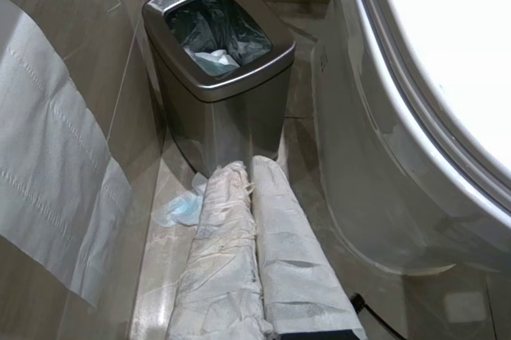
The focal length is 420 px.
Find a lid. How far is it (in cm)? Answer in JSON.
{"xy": [210, 87], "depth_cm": 57.8}
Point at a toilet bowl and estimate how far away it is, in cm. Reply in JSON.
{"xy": [463, 57], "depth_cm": 35.4}
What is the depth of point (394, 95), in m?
0.376
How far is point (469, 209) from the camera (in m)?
0.349
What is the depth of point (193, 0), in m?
0.698
